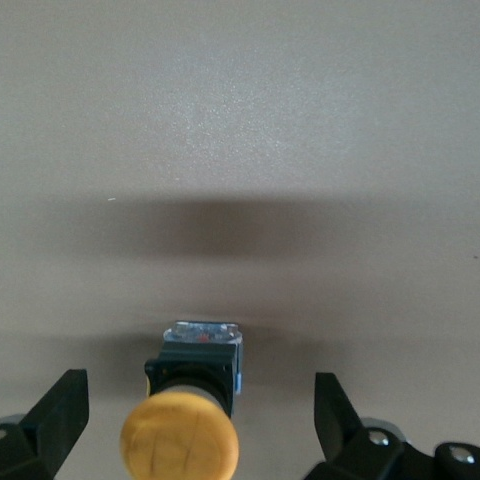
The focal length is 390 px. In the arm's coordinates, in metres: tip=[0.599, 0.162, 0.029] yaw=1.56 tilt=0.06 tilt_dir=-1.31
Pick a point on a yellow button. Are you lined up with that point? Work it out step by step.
Yellow button: pixel (178, 437)
Spot straight below the gripper: (205, 382)
Offset right in the image ≈ -0.004 m
Offset up in the image ≈ 0.004 m
Image right, in the arm's axes = (cos(yaw), sin(yaw)) = (cos(1.56), sin(1.56)) = (0.011, 1.000)
Image up, in the arm's axes = (-sin(yaw), cos(yaw)) = (-1.000, 0.011)
Move = offset right * image right + offset up * image up = -0.004 * (0.011, 1.000) + 0.004 * (-1.000, 0.011) = (-0.004, -0.004) m
New position = tip + move = (0.599, 0.162) + (-0.004, -0.004) = (0.595, 0.158) m
Length of the move = sqrt((-0.004)^2 + (-0.004)^2) = 0.006 m
Lined up (within 0.02 m)? 0.006 < 0.02, so yes
